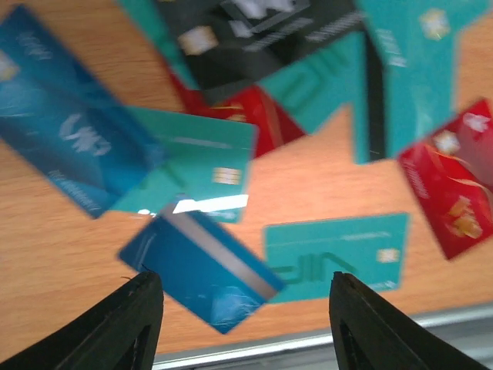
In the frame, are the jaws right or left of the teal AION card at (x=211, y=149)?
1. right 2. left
1

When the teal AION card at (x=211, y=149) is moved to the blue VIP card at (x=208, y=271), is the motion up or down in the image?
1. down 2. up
1

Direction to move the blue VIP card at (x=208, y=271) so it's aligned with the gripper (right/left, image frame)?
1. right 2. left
1

